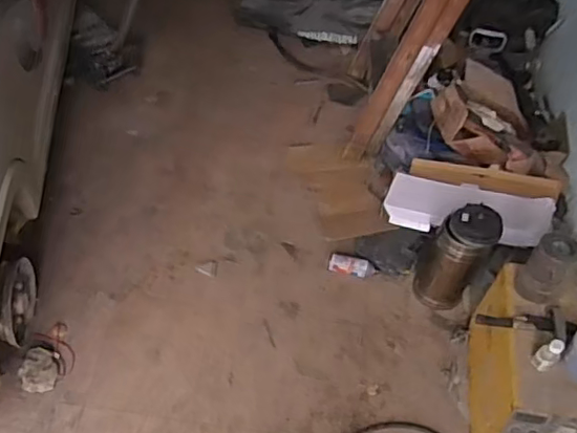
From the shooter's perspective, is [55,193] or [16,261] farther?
[55,193]

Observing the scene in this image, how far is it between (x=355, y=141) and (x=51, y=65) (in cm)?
111.7

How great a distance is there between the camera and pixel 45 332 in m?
1.66

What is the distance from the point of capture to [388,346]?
178.8cm

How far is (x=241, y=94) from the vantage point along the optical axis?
8.668ft

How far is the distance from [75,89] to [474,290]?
1.77 meters

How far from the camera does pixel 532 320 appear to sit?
1540 millimetres

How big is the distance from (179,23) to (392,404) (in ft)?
6.50

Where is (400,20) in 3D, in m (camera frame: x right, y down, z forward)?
(0.418, -0.740, 2.472)

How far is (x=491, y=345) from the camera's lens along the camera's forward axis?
63.87 inches

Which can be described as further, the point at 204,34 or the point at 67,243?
the point at 204,34

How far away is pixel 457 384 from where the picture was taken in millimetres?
1712

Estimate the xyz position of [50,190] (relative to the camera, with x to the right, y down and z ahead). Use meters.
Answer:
(-0.894, -0.093, 2.151)

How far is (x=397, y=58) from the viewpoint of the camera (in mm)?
2156

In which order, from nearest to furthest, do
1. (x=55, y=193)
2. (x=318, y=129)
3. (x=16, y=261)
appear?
1. (x=16, y=261)
2. (x=55, y=193)
3. (x=318, y=129)

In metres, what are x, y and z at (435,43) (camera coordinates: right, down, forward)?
(0.476, -0.556, 2.114)

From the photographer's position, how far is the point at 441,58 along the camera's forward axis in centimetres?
247.4

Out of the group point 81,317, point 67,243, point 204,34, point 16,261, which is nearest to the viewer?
point 16,261

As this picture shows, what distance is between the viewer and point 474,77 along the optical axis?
7.051 feet

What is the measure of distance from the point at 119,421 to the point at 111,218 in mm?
717

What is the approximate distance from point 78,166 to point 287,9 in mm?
1229

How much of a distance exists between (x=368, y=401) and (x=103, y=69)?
1.67 m
